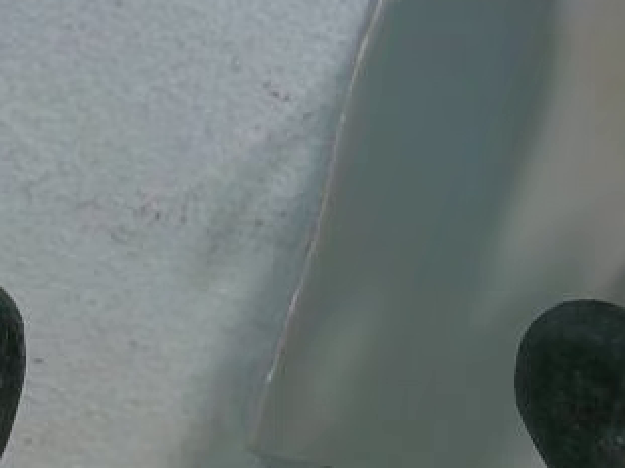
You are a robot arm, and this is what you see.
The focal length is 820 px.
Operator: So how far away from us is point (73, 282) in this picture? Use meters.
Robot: Looking through the camera, point (73, 282) is about 0.230 m away.
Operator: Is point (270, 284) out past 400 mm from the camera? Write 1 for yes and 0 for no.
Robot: 0
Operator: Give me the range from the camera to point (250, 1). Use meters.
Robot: The distance from the camera to point (250, 1) is 0.211 m.
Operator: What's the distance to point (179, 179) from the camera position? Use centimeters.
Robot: Point (179, 179) is at a depth of 22.3 cm.
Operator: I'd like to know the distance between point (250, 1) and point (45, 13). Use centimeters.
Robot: The estimated distance from point (45, 13) to point (250, 1) is 5.3 cm.
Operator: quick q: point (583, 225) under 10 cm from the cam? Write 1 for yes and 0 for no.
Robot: 0
